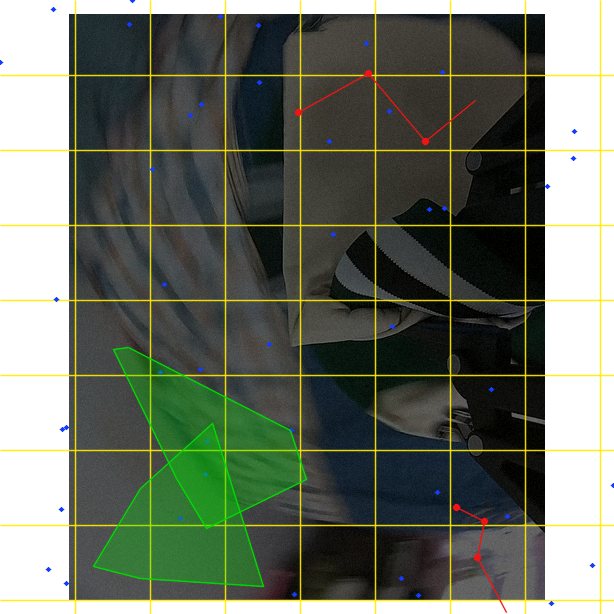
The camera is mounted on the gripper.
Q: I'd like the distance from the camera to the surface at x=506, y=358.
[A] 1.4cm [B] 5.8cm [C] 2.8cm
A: [B]
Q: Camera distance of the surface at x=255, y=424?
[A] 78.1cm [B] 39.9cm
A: [B]
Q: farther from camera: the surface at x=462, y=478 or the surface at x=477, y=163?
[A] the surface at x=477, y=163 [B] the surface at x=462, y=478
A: [B]
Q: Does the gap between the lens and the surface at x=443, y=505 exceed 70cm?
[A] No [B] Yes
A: [A]
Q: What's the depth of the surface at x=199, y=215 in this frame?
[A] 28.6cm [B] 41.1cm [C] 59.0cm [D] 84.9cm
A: [A]
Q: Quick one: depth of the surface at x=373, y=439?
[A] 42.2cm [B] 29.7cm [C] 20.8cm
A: [B]
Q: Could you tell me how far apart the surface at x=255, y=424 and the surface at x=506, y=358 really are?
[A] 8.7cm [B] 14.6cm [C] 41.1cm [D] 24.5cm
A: [C]
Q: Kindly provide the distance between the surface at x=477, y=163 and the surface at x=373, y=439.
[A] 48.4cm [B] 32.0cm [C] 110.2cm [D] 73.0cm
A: [B]
